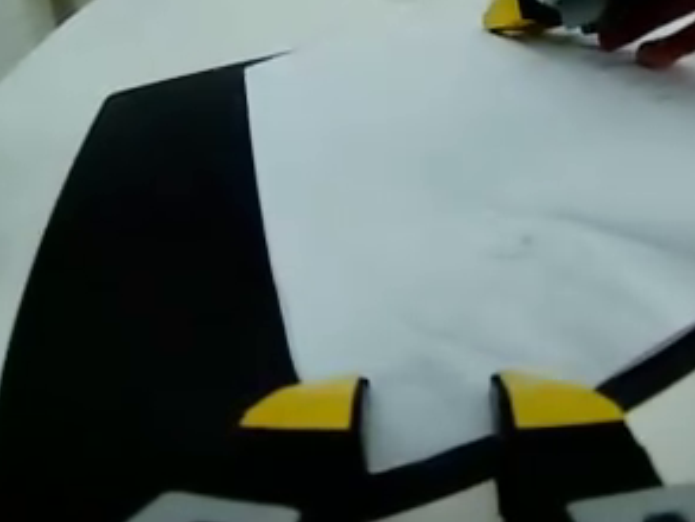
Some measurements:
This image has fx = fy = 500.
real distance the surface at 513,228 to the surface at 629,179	56 millimetres
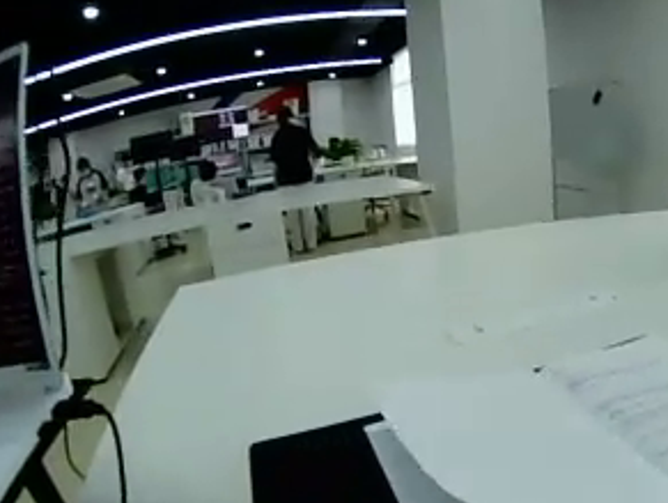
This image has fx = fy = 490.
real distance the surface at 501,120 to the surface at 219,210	1792 millimetres
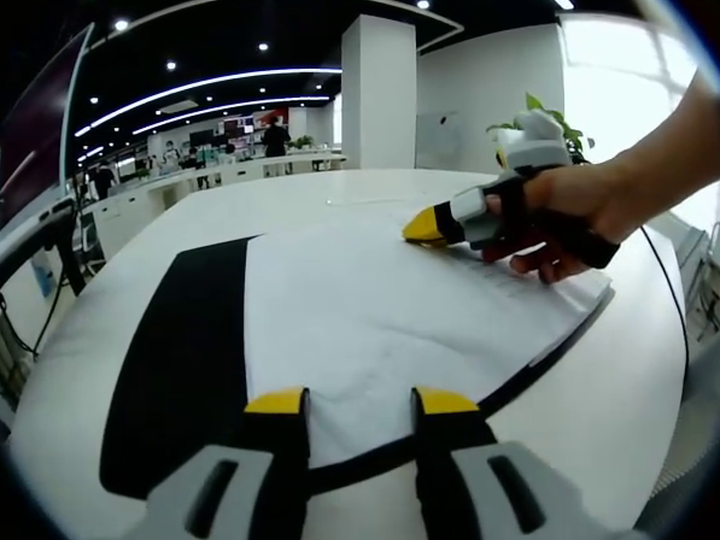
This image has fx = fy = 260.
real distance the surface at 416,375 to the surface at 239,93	7065 millimetres
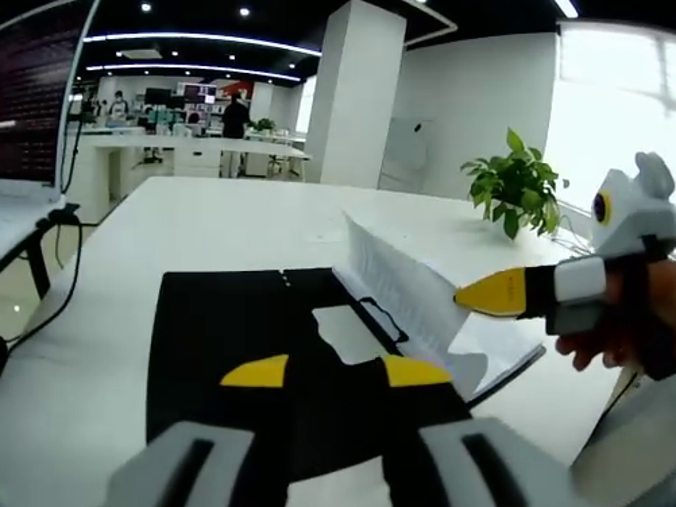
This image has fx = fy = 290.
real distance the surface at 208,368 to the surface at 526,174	1002 millimetres
